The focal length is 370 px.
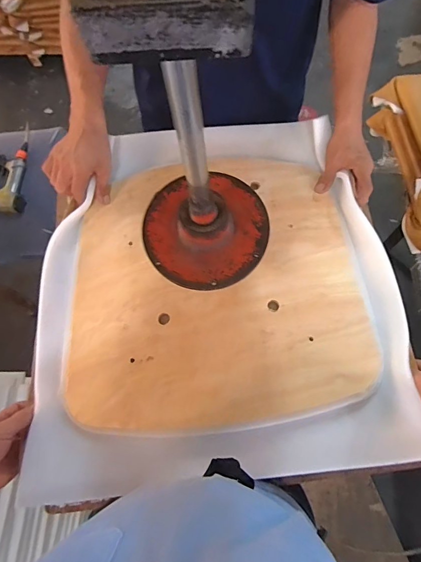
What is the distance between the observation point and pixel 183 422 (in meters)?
0.531

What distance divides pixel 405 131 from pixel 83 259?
0.926 m

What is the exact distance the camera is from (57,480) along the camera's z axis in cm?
54.0

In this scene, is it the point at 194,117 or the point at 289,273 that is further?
the point at 289,273

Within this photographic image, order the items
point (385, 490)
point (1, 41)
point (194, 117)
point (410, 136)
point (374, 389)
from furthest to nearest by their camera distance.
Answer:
point (1, 41), point (385, 490), point (410, 136), point (374, 389), point (194, 117)

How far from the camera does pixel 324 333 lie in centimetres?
56.3

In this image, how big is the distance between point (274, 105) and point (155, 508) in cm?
64.2

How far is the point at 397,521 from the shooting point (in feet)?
4.766

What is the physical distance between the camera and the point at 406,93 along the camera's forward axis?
3.238 feet

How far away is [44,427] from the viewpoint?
55.6cm

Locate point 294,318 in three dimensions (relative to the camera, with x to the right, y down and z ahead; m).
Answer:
(0.131, 0.057, 0.569)

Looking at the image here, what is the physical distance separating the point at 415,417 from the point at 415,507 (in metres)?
1.196

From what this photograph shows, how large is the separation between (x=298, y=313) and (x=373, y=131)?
36.70 inches

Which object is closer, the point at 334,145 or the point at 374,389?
the point at 374,389

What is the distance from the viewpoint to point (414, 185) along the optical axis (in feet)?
3.179

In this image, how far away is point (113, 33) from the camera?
157mm

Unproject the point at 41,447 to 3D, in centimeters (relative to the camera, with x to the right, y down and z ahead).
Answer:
(-23.3, 23.1, 54.8)

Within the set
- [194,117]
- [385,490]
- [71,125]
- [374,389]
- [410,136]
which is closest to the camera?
[194,117]

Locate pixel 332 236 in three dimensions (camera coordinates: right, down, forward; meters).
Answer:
(0.207, -0.075, 0.614)

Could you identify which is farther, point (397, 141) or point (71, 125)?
point (397, 141)

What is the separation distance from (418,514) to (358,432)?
1.219 meters

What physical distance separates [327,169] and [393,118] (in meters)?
0.616

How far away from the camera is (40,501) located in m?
0.529
